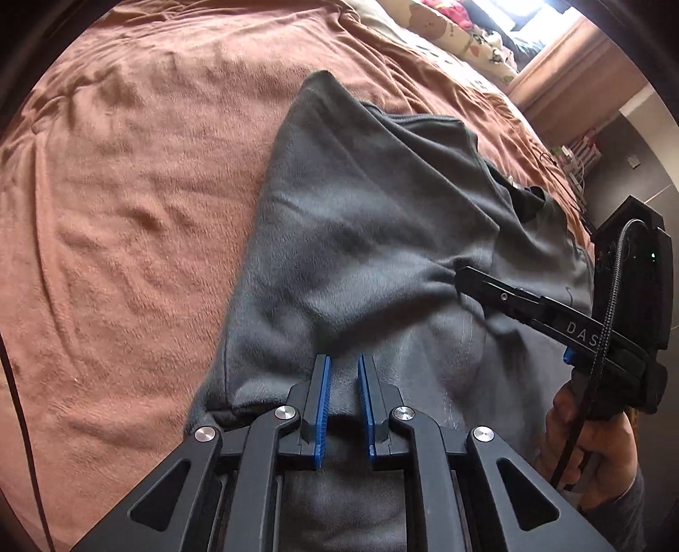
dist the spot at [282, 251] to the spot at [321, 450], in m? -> ~0.088 m
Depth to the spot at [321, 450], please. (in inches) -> ~2.7 in
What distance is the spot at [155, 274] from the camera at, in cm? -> ~10.4 cm
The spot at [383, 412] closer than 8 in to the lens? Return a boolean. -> True
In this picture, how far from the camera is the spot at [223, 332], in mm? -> ~105 mm
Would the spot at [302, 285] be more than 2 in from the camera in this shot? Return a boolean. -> True
